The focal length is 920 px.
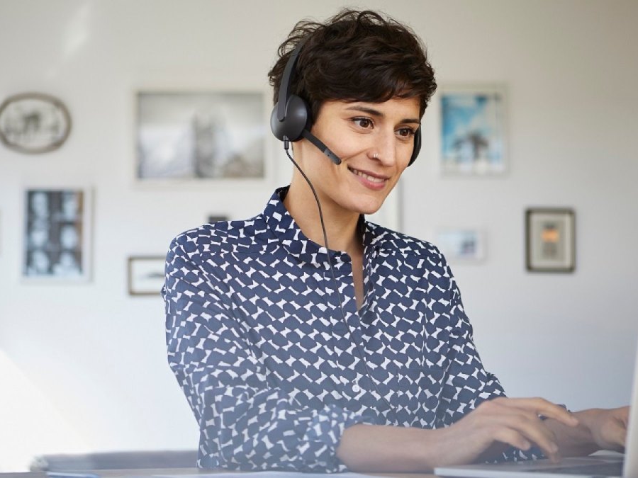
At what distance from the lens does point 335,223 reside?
1578mm

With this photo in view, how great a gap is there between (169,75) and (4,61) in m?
0.83

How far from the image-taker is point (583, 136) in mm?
4855

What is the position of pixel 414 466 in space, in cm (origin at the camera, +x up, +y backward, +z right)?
(-25, -103, 11)

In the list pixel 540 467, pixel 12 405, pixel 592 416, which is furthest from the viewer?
pixel 12 405

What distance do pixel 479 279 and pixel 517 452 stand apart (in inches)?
133

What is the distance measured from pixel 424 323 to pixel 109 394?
3287 mm

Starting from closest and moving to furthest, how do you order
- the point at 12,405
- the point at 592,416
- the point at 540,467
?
the point at 540,467 → the point at 592,416 → the point at 12,405

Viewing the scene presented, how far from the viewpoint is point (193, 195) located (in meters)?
4.62

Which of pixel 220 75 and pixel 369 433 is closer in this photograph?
pixel 369 433

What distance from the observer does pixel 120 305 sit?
456 cm

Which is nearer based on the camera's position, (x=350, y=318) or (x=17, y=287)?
(x=350, y=318)

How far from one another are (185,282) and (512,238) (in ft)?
11.8

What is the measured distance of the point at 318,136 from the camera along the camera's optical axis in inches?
59.7

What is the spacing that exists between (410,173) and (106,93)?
5.24 ft

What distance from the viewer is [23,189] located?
179 inches

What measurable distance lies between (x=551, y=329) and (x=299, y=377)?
3.60 m

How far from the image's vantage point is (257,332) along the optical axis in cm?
139

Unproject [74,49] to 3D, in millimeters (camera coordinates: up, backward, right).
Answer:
(967, -4637, -1243)

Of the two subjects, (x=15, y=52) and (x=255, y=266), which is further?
(x=15, y=52)

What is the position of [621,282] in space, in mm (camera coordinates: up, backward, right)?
(-227, -4807, 1560)

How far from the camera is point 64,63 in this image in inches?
182

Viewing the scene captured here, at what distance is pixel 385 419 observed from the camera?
139cm
